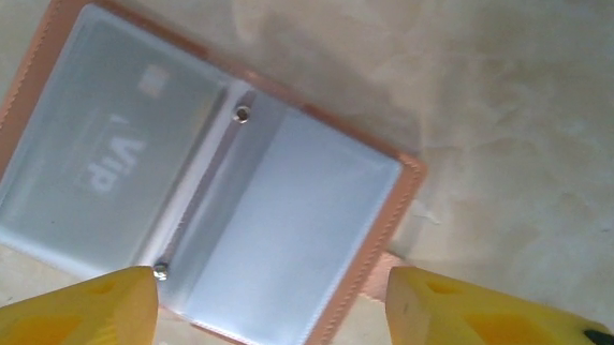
In order to align with the card holder at x=140, y=150, should the arm translate left or right? -> left
how far till the fingertips are even with the card holder at x=140, y=150
Give it in cm. Roughly is fine. Just the number. -> 7
